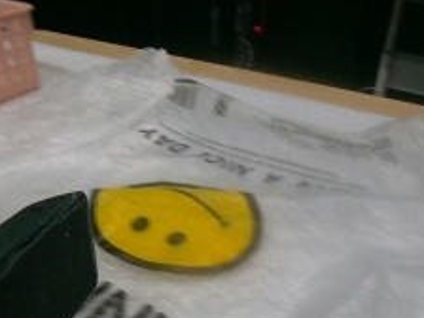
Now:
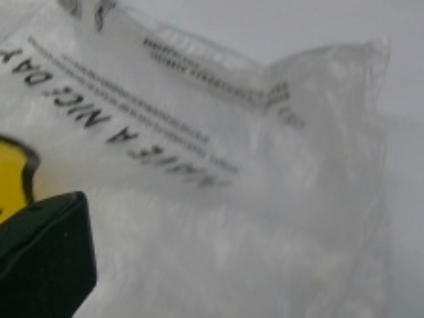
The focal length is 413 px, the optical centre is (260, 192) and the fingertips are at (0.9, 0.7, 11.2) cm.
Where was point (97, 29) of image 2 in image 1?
[220, 114]
